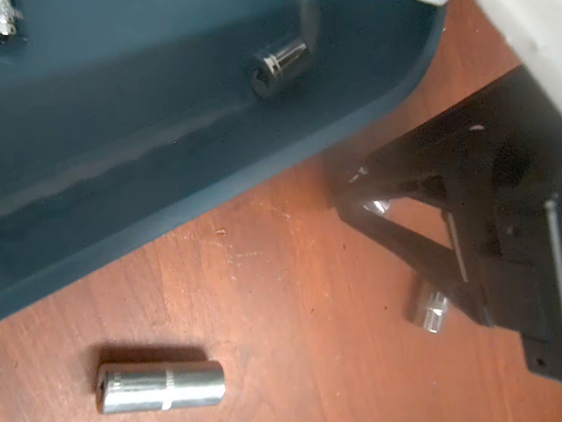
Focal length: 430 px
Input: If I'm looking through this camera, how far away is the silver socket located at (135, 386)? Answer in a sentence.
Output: The depth is 15.9 centimetres.
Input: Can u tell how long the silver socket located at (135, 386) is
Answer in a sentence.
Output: It comes to about 4.9 centimetres.
